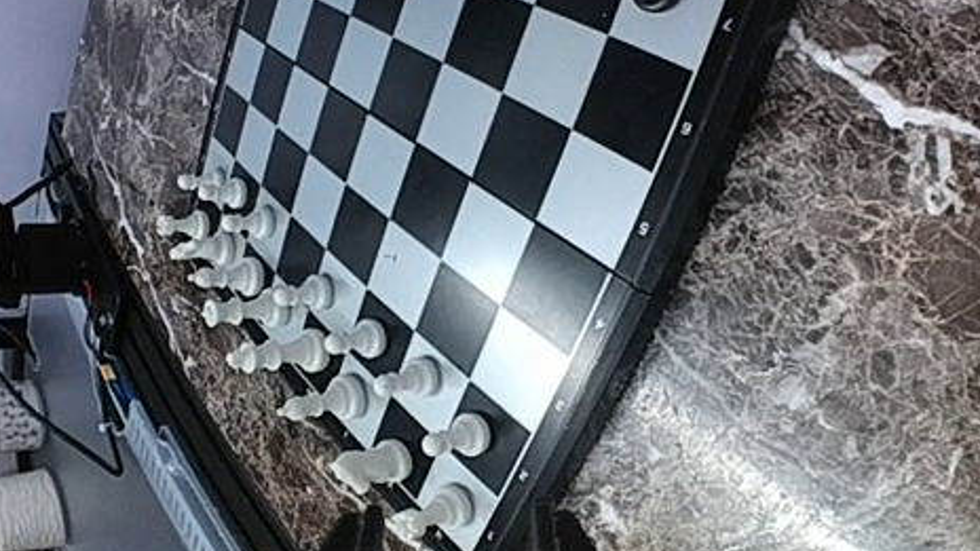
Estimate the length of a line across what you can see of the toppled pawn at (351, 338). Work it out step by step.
Real size ≈ 2.4 cm
Opposite edges: (326, 338), (385, 338)
Size in the image = 385 − 326 = 59 px
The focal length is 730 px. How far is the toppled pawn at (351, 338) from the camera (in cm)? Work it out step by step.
Distance = focal length × real size ÷ size in the image = 730 × 2.4 ÷ 59 = 29.7 cm
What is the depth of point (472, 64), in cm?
25.4
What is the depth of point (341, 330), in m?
0.30
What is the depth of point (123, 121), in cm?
54.5
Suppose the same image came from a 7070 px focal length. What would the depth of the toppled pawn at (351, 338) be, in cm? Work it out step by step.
Distance = focal length × real size ÷ size in the image = 7070 × 2.4 ÷ 59 = 287.6 cm
